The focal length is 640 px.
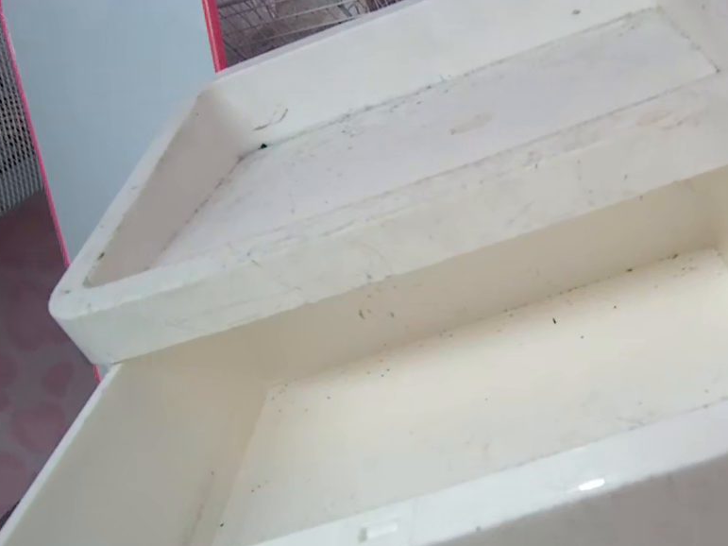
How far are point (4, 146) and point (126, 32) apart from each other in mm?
292

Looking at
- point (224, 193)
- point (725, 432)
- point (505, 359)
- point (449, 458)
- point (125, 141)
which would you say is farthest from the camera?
point (125, 141)

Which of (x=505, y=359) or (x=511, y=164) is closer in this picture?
(x=511, y=164)

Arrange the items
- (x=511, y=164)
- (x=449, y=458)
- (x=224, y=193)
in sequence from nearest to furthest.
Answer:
(x=511, y=164) < (x=449, y=458) < (x=224, y=193)

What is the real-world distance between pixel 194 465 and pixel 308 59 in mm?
220

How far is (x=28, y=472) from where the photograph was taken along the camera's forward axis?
80.6cm

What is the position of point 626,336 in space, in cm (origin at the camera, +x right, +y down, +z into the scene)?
(10.5, 2.3, 24.0)

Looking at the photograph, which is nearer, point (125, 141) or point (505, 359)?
point (505, 359)

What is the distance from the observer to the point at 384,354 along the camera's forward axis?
0.31 m

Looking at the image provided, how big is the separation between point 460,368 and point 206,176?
166 millimetres

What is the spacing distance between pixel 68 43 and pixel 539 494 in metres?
0.54

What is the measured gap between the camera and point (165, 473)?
25.8cm

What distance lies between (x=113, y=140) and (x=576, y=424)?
0.43 metres

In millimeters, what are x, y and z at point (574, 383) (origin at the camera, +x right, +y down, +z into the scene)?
(81, 39, 234)

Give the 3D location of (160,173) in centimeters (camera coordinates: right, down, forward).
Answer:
(-8.5, -3.8, 33.8)

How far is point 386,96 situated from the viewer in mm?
393

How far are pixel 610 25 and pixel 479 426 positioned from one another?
0.22m

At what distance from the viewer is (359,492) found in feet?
0.80

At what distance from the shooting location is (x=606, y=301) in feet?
0.86

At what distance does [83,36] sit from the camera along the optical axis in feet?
1.80

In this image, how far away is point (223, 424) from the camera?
293 millimetres

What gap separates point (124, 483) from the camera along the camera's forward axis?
0.791ft

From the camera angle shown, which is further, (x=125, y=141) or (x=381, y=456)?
(x=125, y=141)
